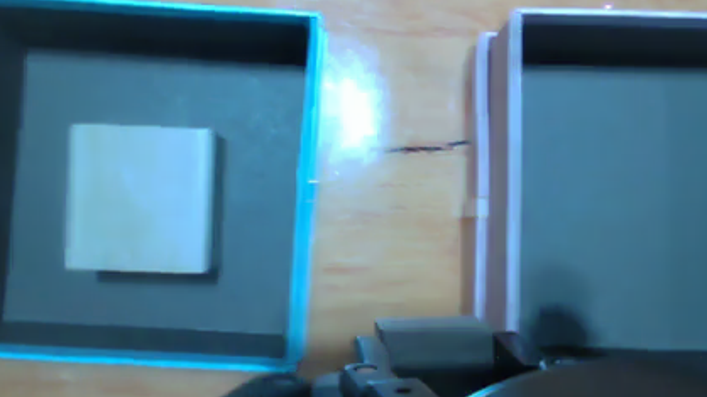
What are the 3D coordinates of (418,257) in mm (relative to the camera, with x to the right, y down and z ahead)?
(31, 28, 371)

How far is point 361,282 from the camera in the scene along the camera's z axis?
0.370m

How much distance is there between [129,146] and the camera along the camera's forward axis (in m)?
0.308

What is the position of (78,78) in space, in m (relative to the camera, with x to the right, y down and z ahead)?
(-0.132, -0.058, 0.361)

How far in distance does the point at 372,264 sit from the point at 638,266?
12.2 cm

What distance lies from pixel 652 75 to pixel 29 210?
30.2cm

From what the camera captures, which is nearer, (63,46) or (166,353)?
(166,353)

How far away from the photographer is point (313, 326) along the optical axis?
1.208 feet

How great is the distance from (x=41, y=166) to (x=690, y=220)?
0.307 m

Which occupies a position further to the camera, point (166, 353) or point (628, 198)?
point (628, 198)

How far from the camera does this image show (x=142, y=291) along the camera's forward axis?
36.1 cm

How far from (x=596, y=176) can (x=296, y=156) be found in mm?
141

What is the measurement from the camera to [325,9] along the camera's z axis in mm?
372

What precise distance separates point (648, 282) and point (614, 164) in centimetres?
5.7

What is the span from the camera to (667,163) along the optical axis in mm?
367

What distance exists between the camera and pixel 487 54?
358mm

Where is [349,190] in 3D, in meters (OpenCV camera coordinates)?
(-0.002, -0.004, 0.371)

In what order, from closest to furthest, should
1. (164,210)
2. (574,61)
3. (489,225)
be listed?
(164,210)
(489,225)
(574,61)

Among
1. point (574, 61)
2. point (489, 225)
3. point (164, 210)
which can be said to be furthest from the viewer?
point (574, 61)

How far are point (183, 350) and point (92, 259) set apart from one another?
56 mm

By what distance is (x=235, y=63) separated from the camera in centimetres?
36.5

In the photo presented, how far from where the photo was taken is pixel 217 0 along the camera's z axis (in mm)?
370
